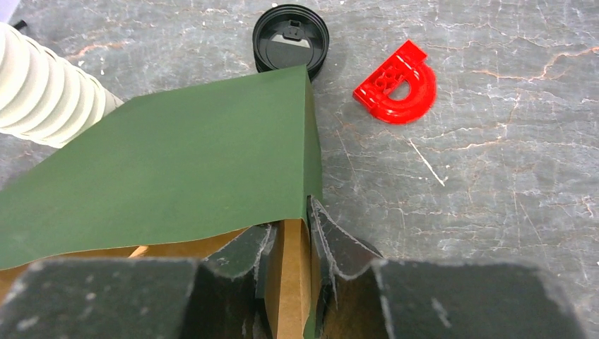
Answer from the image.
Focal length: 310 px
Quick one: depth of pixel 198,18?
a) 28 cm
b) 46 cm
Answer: b)
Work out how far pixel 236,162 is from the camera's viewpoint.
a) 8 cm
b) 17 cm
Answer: b)
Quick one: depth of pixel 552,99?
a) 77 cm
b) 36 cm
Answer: b)
